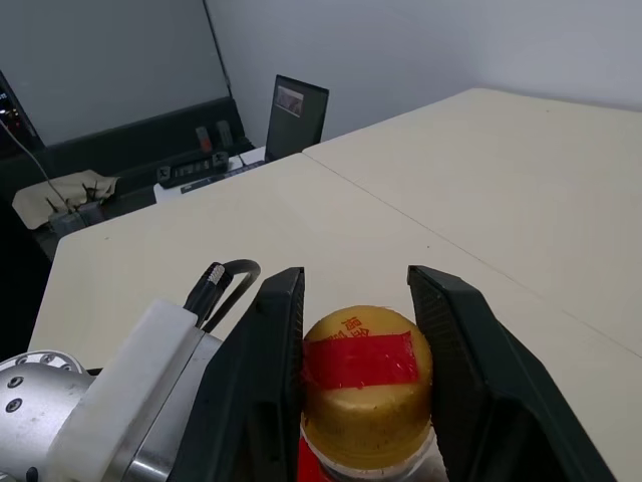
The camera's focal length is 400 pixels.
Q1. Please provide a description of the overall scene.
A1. A gripper with two black jaws holds an object with a gold-coloured top and a strip of red across it. Behind it is a broad cream-coloured tabletop with a visible seam, and pale walls rise beyond. A dark upright panel, a cloth and assorted equipment can be seen in the background at the left.

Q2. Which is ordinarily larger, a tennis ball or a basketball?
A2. A basketball.

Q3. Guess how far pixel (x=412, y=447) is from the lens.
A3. 7.7 centimeters

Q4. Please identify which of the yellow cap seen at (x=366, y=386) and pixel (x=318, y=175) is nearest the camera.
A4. the yellow cap seen at (x=366, y=386)

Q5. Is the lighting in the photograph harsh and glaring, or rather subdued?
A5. Rather subdued.

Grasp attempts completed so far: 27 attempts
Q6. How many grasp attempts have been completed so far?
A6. 27 attempts.

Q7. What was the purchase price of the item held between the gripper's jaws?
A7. The photo cannot show its price.

